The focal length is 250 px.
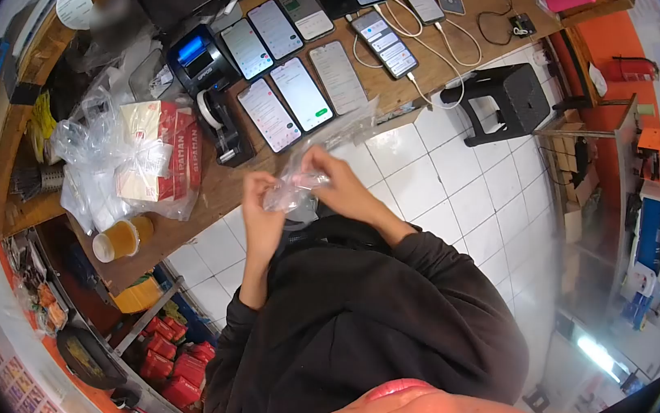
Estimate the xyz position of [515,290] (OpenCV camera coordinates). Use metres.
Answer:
(1.719, 0.803, 1.762)

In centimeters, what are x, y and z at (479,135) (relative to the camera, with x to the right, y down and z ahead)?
(84.5, -39.1, 118.7)

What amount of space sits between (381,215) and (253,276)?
20.8 centimetres

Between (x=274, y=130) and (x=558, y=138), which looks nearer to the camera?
(x=274, y=130)

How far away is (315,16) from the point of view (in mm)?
443

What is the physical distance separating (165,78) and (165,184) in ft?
1.06

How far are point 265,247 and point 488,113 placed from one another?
1.63 m

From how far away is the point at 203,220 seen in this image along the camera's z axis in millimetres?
547

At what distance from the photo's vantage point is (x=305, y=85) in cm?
48.3

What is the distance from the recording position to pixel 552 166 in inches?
52.62

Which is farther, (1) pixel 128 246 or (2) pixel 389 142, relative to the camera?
(2) pixel 389 142

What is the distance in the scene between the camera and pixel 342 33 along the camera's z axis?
1.511 feet

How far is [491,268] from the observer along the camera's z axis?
64.81 inches

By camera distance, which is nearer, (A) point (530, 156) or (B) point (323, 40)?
(B) point (323, 40)

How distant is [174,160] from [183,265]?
1353 millimetres

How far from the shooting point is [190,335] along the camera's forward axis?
1444 millimetres

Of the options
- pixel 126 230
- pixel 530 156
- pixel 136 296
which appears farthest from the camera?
pixel 530 156

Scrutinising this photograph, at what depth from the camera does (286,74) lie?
0.47 m

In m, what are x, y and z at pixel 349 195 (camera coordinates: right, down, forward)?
(0.027, -0.015, 0.341)

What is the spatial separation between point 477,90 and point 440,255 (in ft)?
4.31

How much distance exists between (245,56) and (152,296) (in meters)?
1.40

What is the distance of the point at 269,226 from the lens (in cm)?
34.1

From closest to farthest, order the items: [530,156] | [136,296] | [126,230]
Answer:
[126,230] < [136,296] < [530,156]
